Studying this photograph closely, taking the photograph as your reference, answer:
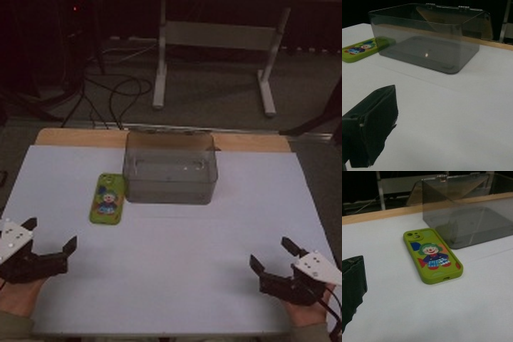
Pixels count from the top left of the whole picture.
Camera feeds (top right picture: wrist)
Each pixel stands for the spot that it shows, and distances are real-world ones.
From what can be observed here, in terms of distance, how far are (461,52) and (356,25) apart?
0.534 m

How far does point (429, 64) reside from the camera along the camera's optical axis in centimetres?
32.6

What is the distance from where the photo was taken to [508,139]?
0.590 feet

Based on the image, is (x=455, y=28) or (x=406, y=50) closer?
(x=455, y=28)

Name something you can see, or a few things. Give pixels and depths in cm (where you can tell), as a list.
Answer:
- clear grey plastic box (432, 35)
- cartoon clown (359, 49): 41.8 cm

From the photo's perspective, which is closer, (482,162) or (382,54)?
(482,162)

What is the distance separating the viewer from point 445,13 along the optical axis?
425 millimetres

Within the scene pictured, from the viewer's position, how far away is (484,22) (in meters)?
0.363

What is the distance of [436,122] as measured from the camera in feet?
0.699

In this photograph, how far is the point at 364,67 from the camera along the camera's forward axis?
359 millimetres

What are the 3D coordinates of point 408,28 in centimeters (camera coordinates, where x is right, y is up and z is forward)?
(-3.7, 11.2, 30.7)

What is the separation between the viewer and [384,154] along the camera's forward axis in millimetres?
182

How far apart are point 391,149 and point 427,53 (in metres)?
0.192

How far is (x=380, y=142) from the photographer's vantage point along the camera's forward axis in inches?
2.97

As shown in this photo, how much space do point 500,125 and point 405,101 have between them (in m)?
0.146

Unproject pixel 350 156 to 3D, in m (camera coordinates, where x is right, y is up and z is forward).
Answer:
(-0.031, -0.029, 0.068)

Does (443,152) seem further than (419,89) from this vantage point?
No

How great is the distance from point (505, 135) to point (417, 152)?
11.0 cm
